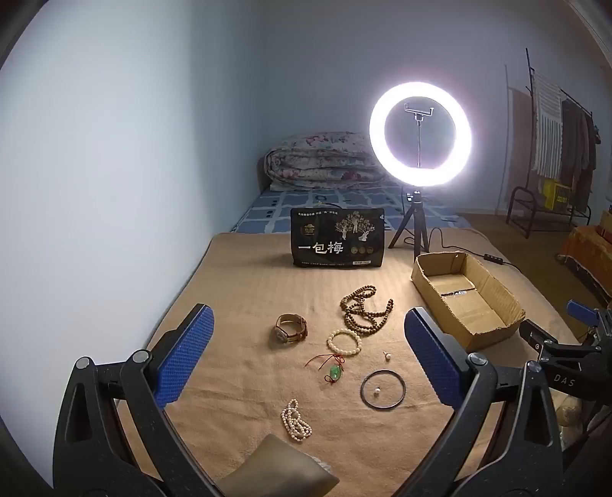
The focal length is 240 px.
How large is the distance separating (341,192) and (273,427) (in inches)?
46.07

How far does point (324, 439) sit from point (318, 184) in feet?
4.05

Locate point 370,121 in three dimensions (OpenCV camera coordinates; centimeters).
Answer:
(14.7, -27.6, 47.6)

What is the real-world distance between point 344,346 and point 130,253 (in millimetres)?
433

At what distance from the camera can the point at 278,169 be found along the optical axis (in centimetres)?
126.6

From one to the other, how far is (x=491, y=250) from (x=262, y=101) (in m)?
1.46

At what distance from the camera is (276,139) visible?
156.2 centimetres

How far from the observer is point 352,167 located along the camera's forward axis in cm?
127.8

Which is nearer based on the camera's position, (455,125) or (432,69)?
(455,125)

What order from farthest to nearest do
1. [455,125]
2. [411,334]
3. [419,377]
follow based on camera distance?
1. [455,125]
2. [419,377]
3. [411,334]

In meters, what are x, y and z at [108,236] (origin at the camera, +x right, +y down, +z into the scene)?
(-0.340, -0.009, 0.299)

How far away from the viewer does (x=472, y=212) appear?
1.86 meters

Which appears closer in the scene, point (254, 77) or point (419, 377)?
point (419, 377)

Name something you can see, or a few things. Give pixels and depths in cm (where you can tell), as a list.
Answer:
- white bead strand (295, 421)
- long wooden bead strand (363, 312)
- watch (292, 329): 41.8 cm
- dark bangle (383, 389)
- pale bead bracelet (344, 341)
- tan blanket (237, 291): 52.2 cm

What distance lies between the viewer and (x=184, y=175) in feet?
1.82

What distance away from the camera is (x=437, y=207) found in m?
1.05

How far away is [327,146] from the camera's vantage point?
1.21 metres

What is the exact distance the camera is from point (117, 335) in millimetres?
295
